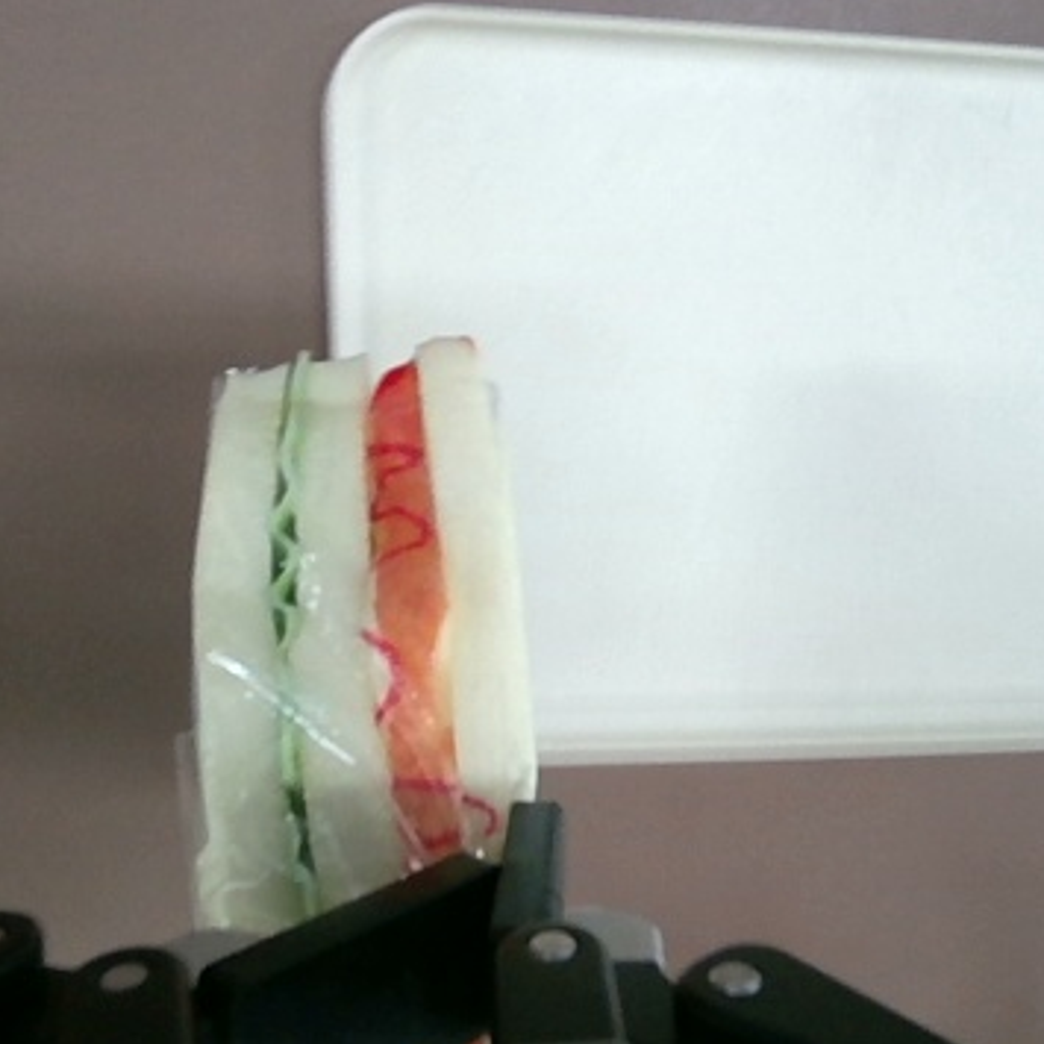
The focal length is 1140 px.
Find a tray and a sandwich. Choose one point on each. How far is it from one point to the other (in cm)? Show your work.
Tray: pixel (930, 380), depth ≈ 42.5 cm
Sandwich: pixel (366, 648), depth ≈ 15.1 cm
Difference across the image ≈ 15.6 cm
Depth difference = 42.5 - 15.1 = 27.4 cm
Distance = sqrt(difference across the image^2 + depth difference^2) = sqrt(15.6^2 + 27.4^2) = 31.5 cm
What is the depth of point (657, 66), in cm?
38.2
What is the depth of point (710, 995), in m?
0.11
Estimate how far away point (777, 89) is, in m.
0.39
